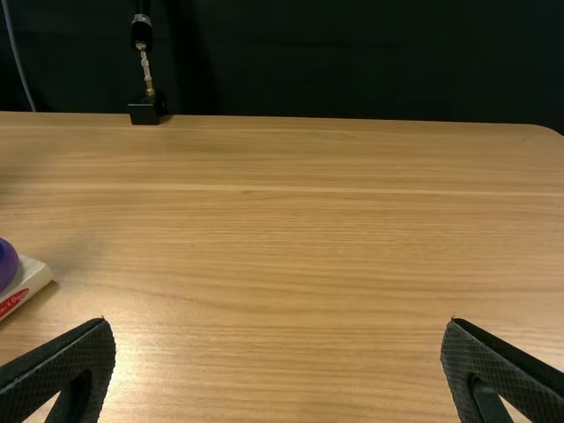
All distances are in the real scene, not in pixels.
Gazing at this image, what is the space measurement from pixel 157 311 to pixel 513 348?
0.25 meters

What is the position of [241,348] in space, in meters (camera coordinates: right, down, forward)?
(-0.026, 0.098, 0.246)

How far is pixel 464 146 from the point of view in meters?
0.53

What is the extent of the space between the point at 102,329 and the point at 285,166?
1.280ft

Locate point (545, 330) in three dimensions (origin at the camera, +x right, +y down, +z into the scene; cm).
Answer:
(21.0, 9.2, 26.3)

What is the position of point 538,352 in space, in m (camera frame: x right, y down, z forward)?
(0.193, 0.102, 0.248)

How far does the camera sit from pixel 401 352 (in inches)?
9.68

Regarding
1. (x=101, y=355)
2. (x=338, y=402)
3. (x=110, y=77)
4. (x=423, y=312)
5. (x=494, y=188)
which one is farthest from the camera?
(x=110, y=77)

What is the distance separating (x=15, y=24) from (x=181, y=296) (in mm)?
731

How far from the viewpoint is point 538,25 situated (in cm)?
60.2

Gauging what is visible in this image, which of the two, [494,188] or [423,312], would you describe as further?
[494,188]

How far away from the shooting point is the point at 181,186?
418mm

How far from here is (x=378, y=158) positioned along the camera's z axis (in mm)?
489

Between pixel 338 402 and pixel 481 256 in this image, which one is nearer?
pixel 338 402

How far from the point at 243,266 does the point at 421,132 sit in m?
0.41

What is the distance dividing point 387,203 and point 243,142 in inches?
9.35

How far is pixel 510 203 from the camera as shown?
1.324 ft

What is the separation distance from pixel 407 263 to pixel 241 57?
0.53 metres

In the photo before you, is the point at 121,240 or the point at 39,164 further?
the point at 39,164

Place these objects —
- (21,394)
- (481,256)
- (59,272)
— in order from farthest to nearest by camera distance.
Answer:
(481,256)
(59,272)
(21,394)

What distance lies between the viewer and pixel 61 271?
0.30 meters

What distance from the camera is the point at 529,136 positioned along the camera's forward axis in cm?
56.5

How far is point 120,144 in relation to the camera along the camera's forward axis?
508mm
